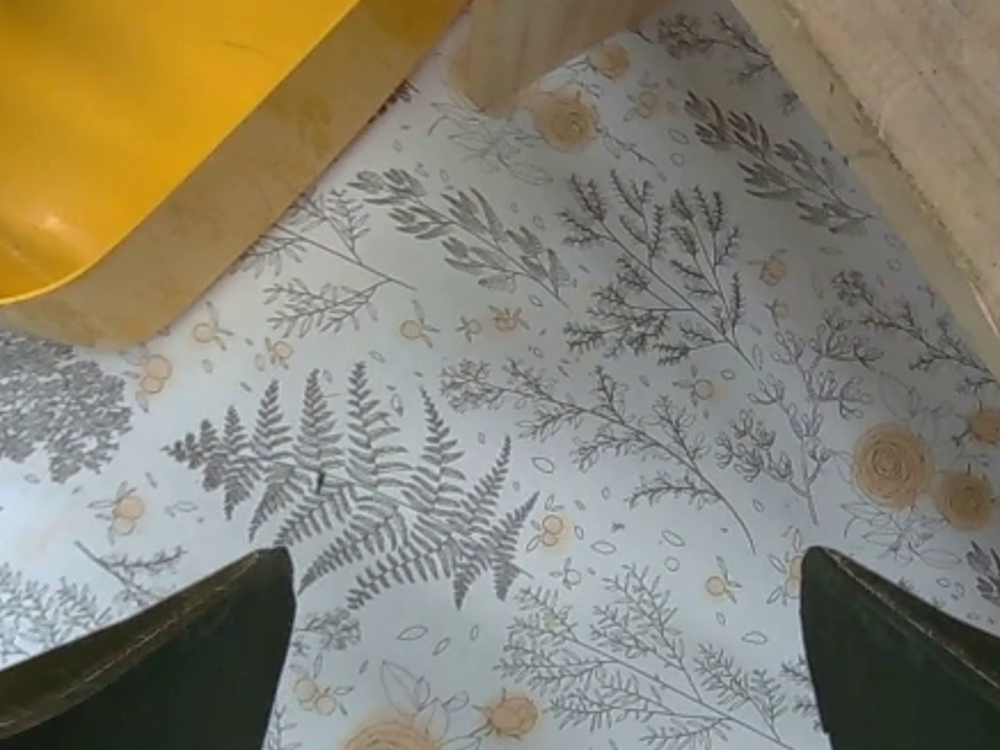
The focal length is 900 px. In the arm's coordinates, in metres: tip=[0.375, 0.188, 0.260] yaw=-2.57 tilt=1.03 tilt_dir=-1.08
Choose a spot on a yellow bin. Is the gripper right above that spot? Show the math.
Yellow bin: at (60, 136)
Where the gripper would land: (474, 584)
Gap right in the picture ~ -0.181 m
Gap up in the picture ~ 0.188 m
Picture right, in the arm's axes = (cos(yaw), sin(yaw)) = (cos(-2.57), sin(-2.57)) = (-0.841, -0.541)
Picture up, in the arm's axes = (-sin(yaw), cos(yaw)) = (0.541, -0.841)
Move = gap right * picture right + gap up * picture up = -0.181 * (-0.841, -0.541) + 0.188 * (0.541, -0.841) = (0.254, -0.060) m
Target = tip + move = (0.375, 0.188) + (0.254, -0.060) = (0.629, 0.128) m
Length of the move = sqrt(0.254**2 + (-0.060)**2) = 0.261 m
Lined up (within 0.02 m)? 0.261 >= 0.02, so no
